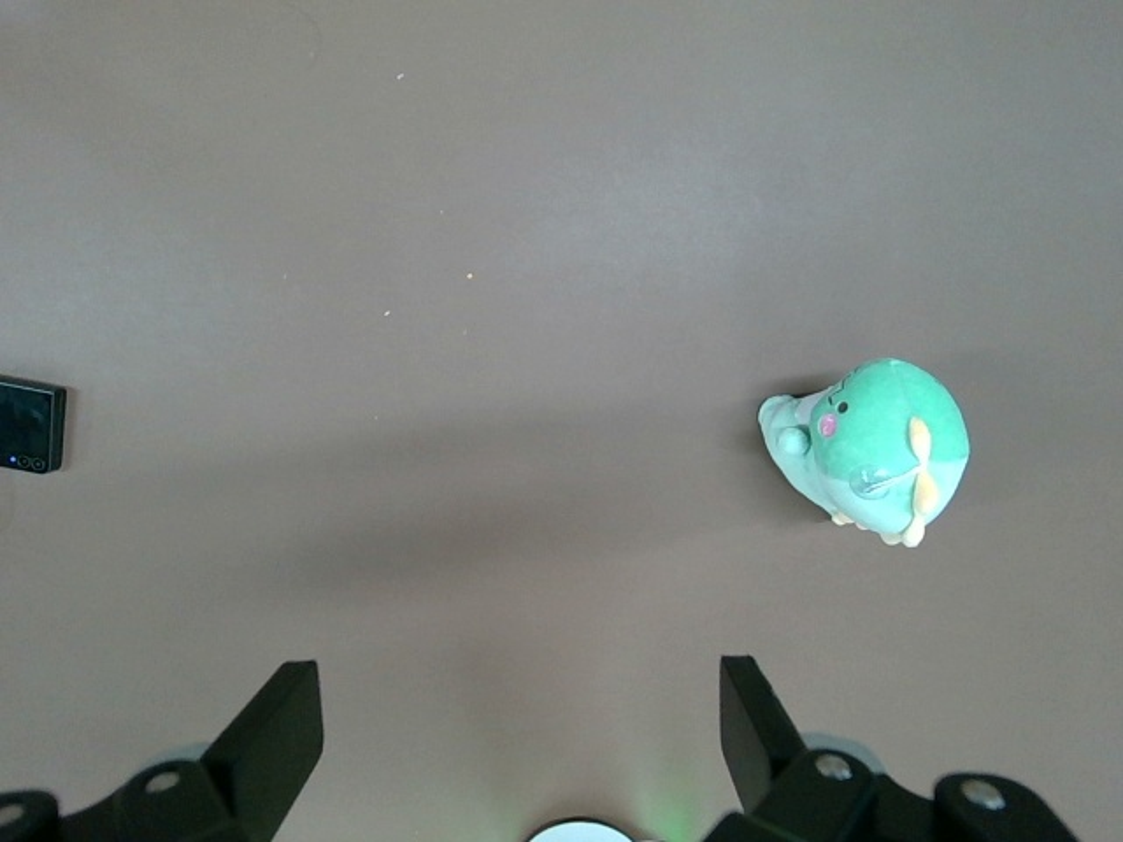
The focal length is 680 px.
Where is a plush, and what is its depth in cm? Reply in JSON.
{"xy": [874, 448], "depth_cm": 45.9}
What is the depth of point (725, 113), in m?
0.58
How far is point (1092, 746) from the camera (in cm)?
67.9
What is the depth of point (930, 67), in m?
0.57
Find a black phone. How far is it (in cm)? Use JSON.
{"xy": [32, 407], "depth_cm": 62.3}
